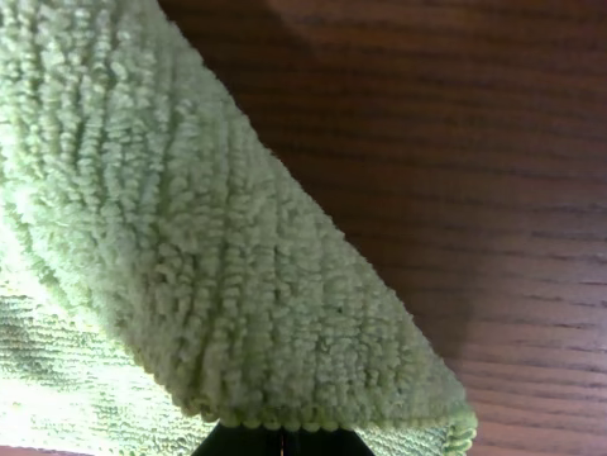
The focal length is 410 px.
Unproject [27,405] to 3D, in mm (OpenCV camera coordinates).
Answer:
(-73, 47, 103)

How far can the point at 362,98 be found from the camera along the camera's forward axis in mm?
74

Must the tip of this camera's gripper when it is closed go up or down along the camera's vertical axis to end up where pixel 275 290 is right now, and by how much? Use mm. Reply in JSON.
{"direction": "up", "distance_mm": 24}

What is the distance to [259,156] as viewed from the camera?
0.072 m

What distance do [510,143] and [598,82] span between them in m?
0.017

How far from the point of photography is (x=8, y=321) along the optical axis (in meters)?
0.091

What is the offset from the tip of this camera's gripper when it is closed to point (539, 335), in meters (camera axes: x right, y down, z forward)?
(0.059, -0.011, 0.000)

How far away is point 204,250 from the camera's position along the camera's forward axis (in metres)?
0.071

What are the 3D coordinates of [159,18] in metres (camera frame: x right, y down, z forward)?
(-0.023, -0.034, 0.064)

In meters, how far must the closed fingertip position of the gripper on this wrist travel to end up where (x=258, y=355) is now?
0.025

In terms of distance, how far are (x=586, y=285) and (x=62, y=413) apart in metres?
0.130

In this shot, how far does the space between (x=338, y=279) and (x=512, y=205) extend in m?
0.038

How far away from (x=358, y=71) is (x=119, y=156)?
44 millimetres

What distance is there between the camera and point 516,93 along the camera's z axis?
0.075 metres

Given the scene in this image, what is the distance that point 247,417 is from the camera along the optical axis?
0.064 metres

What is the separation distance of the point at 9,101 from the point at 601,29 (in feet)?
0.324

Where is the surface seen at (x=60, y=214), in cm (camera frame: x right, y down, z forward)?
(-4.4, -0.2, 7.0)

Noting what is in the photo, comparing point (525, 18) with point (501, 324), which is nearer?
point (525, 18)

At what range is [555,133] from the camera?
78 millimetres

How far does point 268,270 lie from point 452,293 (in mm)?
43

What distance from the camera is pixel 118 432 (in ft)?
0.352

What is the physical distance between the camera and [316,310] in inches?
2.89

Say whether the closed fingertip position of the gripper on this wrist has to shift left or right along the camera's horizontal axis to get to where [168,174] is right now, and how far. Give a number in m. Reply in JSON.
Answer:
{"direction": "left", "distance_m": 0.017}

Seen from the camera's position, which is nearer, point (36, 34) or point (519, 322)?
point (36, 34)

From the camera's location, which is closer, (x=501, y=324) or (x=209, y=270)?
(x=209, y=270)
